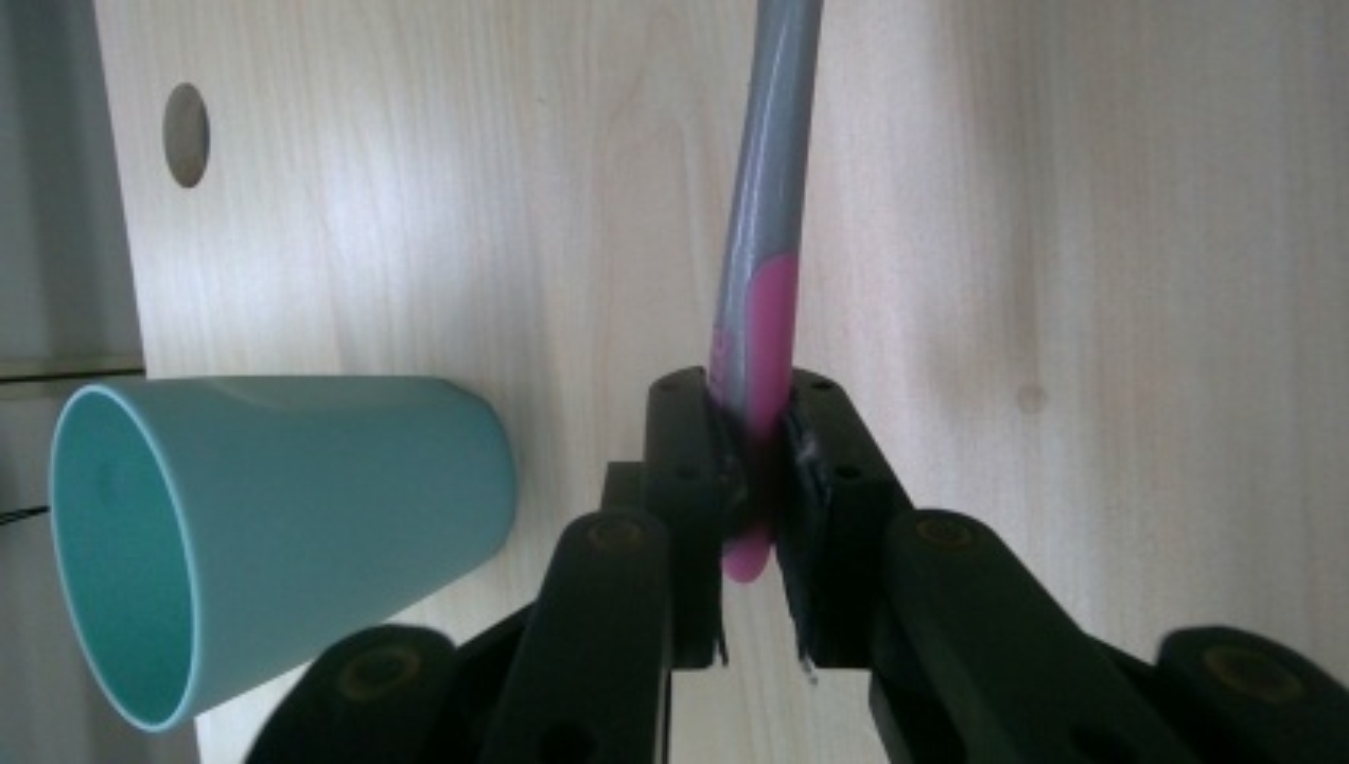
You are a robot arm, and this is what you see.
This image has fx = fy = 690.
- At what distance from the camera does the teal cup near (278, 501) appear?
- Around 0.162 metres.
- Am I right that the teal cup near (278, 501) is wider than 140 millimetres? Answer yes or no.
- No.
